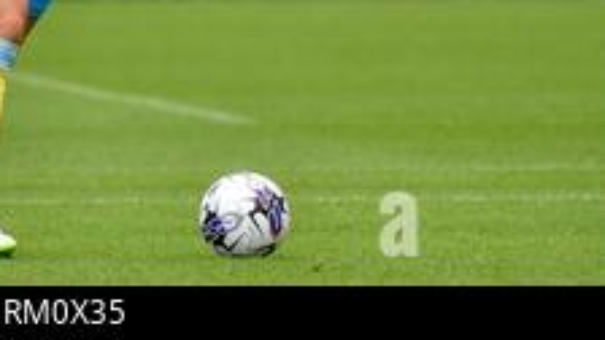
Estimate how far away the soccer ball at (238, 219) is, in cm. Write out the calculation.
Endpoints: (197, 214), (290, 214)
Physical size ≈ 26.9 cm
Apparent size = 290 - 197 = 93 px
Focal length ≈ 3590 px
Depth = focal length * physical size / apparent size = 3590 * 26.9 / 93 = 1038.4 cm
